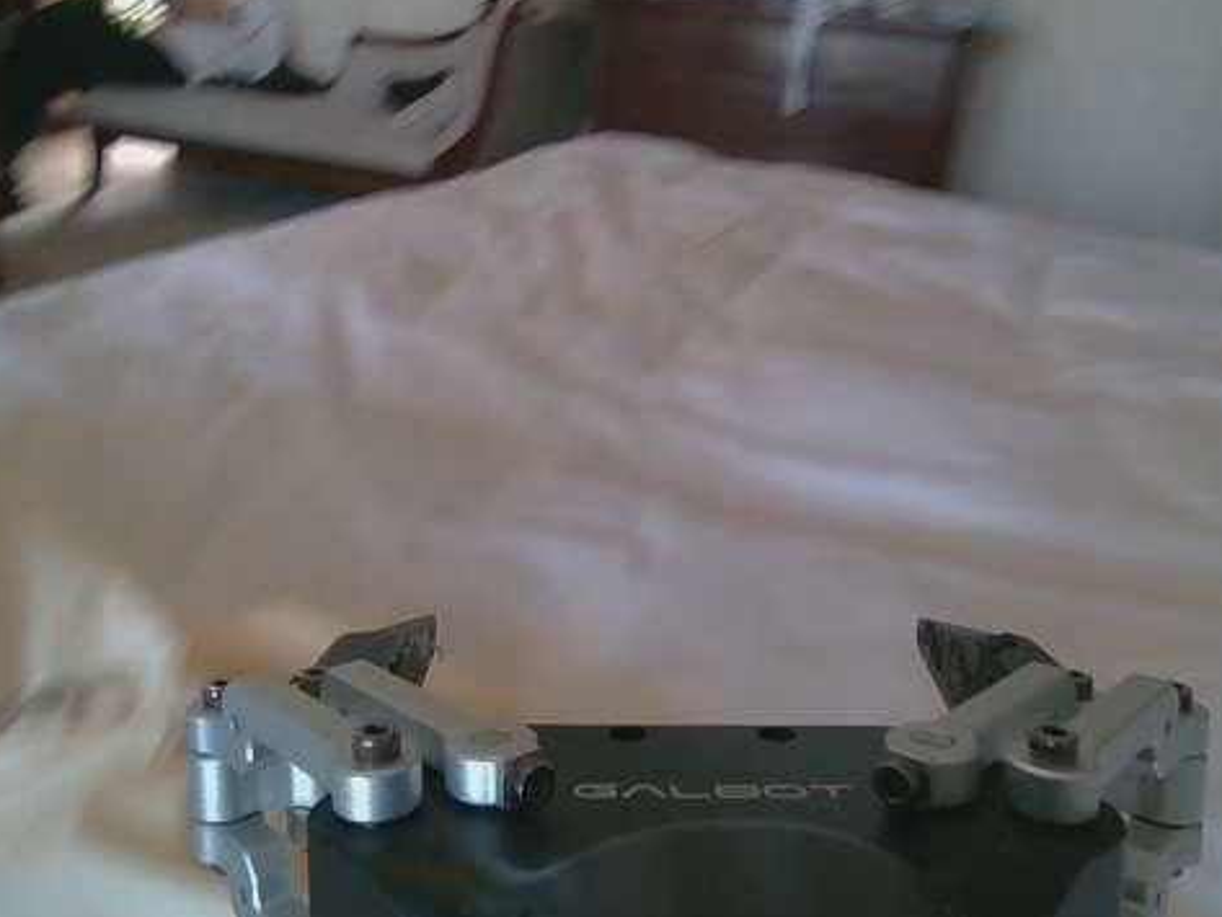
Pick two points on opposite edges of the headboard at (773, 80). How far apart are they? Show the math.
True size: about 114.1 cm
Opposite edges: (597, 52), (961, 111)
Size in pixels = sqrt((961 - 597)^2 + (111 - 52)^2) = 369 px
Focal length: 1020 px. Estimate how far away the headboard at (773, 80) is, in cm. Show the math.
Depth = focal length * true size / size in pixels = 1020 * 114.1 / 369 = 315.4 cm
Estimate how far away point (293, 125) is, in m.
3.446
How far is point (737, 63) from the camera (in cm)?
309.4
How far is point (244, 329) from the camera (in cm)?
75.2
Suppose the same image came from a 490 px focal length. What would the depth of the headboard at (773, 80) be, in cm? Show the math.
Depth = focal length * true size / size in pixels = 490 * 114.1 / 369 = 151.5 cm
